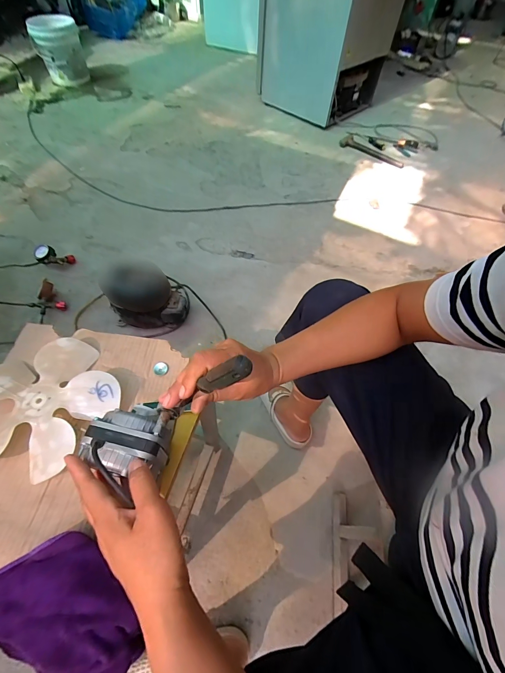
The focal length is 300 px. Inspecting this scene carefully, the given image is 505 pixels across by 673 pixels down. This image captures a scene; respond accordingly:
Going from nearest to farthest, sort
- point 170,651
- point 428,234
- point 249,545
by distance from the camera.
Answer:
point 170,651, point 249,545, point 428,234

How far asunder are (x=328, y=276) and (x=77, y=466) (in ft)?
3.439

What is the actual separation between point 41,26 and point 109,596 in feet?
7.503

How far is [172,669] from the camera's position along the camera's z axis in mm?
208

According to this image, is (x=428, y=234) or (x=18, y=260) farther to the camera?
(x=428, y=234)

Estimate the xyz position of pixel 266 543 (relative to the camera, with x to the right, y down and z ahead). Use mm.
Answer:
(33, 484, 702)

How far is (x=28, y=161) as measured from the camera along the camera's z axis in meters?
1.402

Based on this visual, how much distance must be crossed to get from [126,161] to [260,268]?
2.731 ft

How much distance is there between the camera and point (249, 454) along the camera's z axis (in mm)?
806

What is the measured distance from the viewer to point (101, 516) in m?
0.264

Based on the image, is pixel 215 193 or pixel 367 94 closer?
pixel 215 193

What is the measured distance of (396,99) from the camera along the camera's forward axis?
6.260ft

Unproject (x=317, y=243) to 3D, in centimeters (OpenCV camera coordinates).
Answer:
(26.8, -38.1, 123.4)

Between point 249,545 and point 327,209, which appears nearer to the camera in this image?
point 249,545

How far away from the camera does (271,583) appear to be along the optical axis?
664 mm

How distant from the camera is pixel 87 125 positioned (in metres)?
1.551

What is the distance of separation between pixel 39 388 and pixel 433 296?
496 millimetres

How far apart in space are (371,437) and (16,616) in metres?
0.479

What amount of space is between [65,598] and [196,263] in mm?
1023

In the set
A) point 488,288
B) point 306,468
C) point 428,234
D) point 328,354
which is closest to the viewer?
point 488,288

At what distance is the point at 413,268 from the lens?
1200mm

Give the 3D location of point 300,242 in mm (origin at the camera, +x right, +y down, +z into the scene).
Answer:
(199, -386, 1238)

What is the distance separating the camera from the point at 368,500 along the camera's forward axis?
75.5 cm
